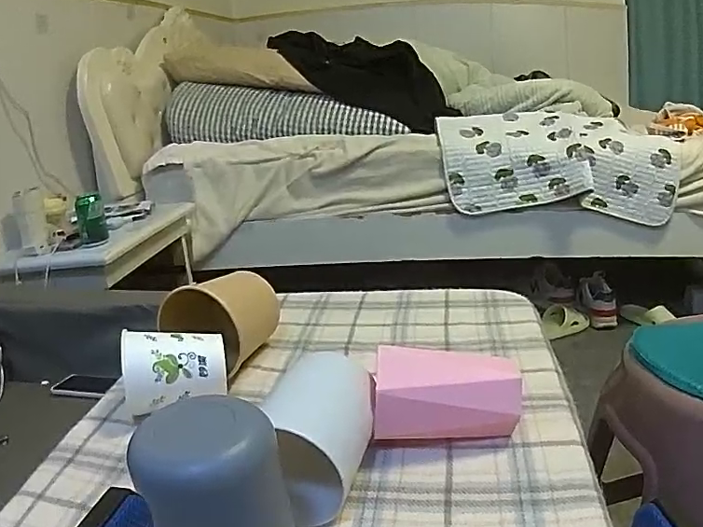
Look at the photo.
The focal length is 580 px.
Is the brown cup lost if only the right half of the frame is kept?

yes

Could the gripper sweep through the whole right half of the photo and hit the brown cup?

no

